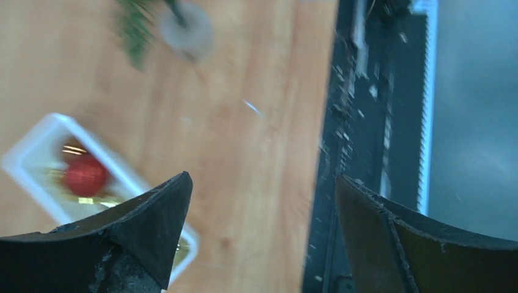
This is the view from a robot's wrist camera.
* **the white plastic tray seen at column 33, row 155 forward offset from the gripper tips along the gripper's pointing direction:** 14.0 centimeters
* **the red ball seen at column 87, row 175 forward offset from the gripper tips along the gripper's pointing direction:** 10.3 centimeters
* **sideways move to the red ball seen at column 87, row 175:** left: 22.6 centimeters
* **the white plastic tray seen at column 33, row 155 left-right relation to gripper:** left
